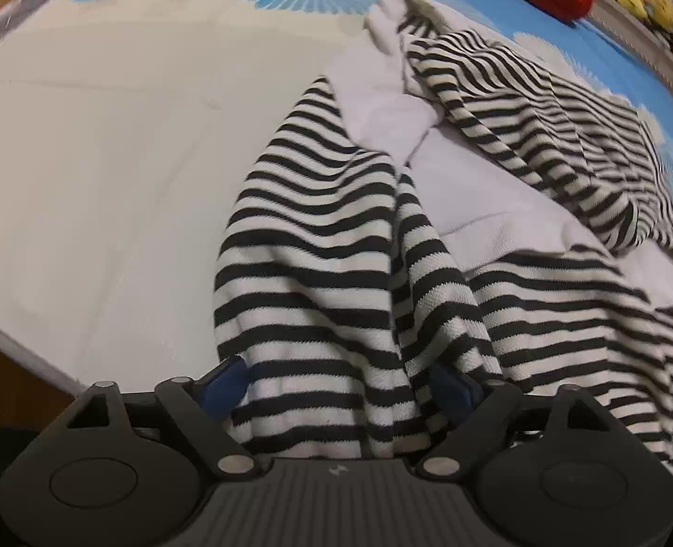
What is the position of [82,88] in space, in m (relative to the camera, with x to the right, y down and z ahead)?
(-0.225, -0.164, 0.216)

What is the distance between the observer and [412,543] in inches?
1.56

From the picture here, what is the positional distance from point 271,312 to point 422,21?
0.369m

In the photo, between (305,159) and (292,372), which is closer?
(292,372)

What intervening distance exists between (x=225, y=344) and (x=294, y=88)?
0.200 m

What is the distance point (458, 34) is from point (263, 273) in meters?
0.293

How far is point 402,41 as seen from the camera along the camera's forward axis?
0.285m

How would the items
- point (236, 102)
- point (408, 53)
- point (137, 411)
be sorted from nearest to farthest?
point (137, 411)
point (236, 102)
point (408, 53)

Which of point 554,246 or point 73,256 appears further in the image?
point 554,246

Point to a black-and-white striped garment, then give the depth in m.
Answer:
(330, 256), 0.158 m

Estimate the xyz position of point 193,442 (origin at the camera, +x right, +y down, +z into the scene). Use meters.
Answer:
(-0.031, 0.036, 0.065)

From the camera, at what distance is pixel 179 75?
23.3cm

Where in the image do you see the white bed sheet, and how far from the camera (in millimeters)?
(114, 162), 191 millimeters

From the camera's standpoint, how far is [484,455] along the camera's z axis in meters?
0.061

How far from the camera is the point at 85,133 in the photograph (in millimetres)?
197

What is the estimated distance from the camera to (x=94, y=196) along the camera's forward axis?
0.587ft

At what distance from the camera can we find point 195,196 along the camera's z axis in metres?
0.190

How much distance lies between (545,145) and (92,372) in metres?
0.328

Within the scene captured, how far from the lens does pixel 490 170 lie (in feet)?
0.754
